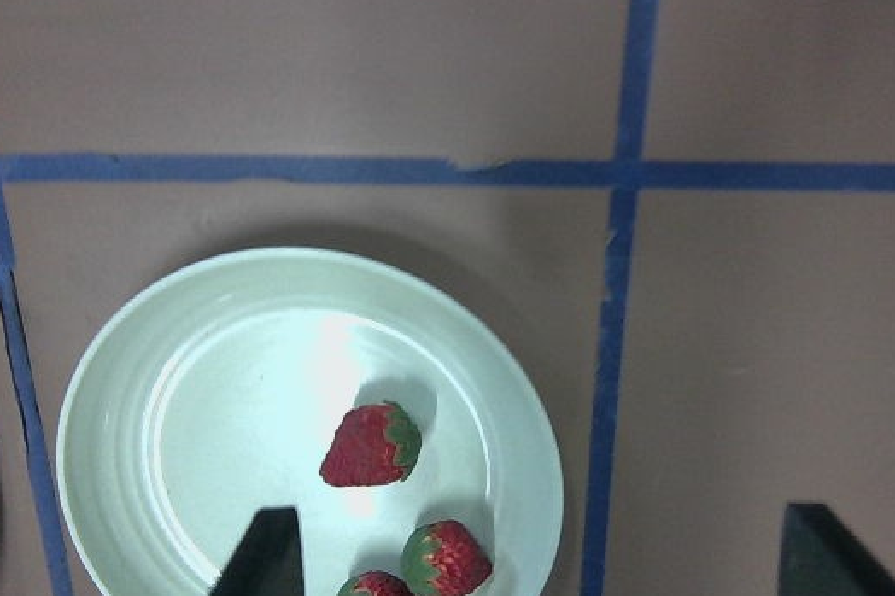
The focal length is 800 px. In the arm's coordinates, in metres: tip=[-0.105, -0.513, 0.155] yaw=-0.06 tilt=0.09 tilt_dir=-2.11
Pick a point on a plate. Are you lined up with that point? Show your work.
Plate: at (212, 393)
Going straight down, the gripper lands at: (537, 319)
Gap right in the image ~ -0.128 m
Gap up in the image ~ -0.029 m
Image right, in the arm's axes = (cos(yaw), sin(yaw)) = (cos(-0.06), sin(-0.06)) = (0.998, -0.060)
Image up, in the arm's axes = (-sin(yaw), cos(yaw)) = (0.060, 0.998)
Move = gap right * image right + gap up * image up = -0.128 * (0.998, -0.060) + (-0.029) * (0.060, 0.998) = (-0.129, -0.021) m
New position = tip + move = (-0.105, -0.513) + (-0.129, -0.021) = (-0.234, -0.534) m
Length of the move = sqrt((-0.129)**2 + (-0.021)**2) = 0.131 m
Lined up (within 0.02 m)? 0.131 >= 0.02, so no
